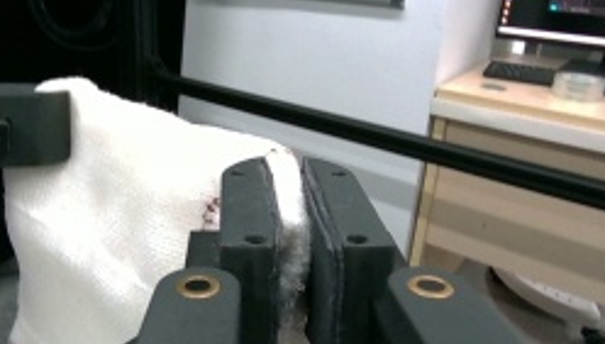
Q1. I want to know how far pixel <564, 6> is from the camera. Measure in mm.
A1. Depth: 1465mm.

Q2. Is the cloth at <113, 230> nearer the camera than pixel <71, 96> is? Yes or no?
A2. yes

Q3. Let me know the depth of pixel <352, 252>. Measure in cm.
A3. Depth: 7.8cm.

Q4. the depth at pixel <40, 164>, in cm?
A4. 15.8cm, roughly.

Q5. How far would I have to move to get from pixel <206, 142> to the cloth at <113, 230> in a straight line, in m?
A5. Roughly 0.036m.

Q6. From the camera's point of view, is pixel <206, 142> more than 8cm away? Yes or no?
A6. yes

